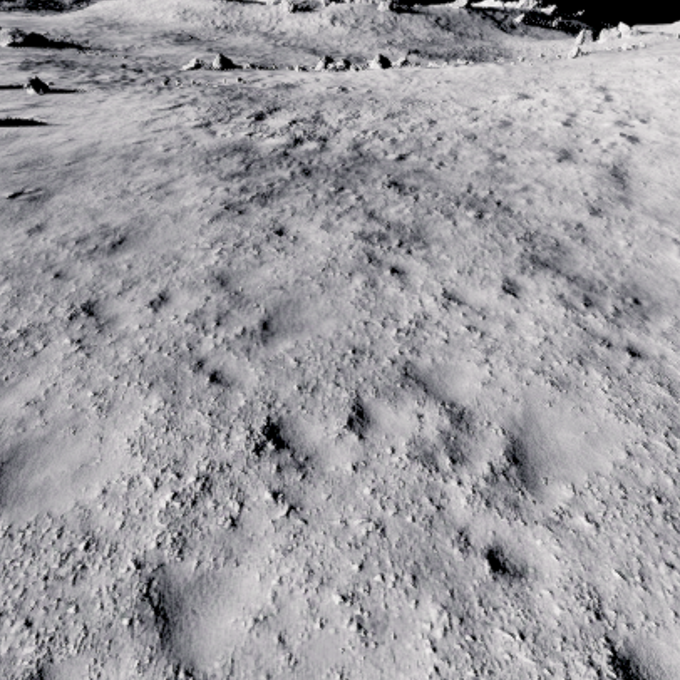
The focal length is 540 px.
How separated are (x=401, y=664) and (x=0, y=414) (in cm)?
542

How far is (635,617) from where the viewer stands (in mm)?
4592

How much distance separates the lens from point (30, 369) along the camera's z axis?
23.6 ft

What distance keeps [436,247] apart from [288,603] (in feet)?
24.6

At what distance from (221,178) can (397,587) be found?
11665 mm

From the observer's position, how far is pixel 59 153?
1556 cm

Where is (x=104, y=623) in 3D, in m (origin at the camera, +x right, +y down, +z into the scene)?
(-2.04, 2.47, 4.55)

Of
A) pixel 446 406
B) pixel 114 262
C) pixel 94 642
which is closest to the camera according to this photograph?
pixel 94 642

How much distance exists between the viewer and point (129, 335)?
7.87m

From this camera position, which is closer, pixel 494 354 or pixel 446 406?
pixel 446 406

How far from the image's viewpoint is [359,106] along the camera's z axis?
78.9ft

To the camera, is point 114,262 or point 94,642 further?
point 114,262

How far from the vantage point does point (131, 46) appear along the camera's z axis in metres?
77.4

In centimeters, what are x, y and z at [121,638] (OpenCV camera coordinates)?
(-185, 254, 445)

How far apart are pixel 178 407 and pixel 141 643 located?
9.30ft

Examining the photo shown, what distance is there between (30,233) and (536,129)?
15671mm

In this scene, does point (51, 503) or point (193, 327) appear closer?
point (51, 503)

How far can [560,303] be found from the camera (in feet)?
28.5

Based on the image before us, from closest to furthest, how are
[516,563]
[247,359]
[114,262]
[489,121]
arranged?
[516,563] < [247,359] < [114,262] < [489,121]

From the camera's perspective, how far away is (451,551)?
5133mm

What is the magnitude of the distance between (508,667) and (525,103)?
74.6 ft

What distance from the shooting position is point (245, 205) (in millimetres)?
12302

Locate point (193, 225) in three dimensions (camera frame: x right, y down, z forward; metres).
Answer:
(-3.05, -2.37, 11.28)
